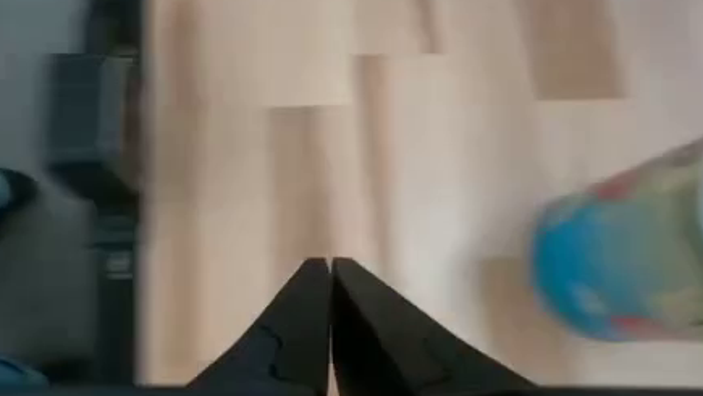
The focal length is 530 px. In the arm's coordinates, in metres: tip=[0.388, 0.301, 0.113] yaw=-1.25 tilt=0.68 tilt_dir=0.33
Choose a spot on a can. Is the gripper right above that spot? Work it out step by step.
Can: pixel (665, 244)
Where the gripper would land: (309, 326)
Gap right in the image ≈ 0.104 m
Gap up in the image ≈ 0.018 m
Image right, in the arm's axes = (cos(yaw), sin(yaw)) = (cos(-1.25), sin(-1.25)) = (0.315, -0.949)
Image up, in the arm's axes = (-sin(yaw), cos(yaw)) = (0.949, 0.315)
Move = gap right × image right + gap up × image up = 0.104 × (0.315, -0.949) + 0.018 × (0.949, 0.315) = (0.050, -0.093) m
New position = tip + move = (0.388, 0.301) + (0.050, -0.093) = (0.438, 0.208) m
Distance to move = √(0.050² + (-0.093)²) = 0.106 m
Lined up (within 0.02 m)? 0.106 ≥ 0.02, so no
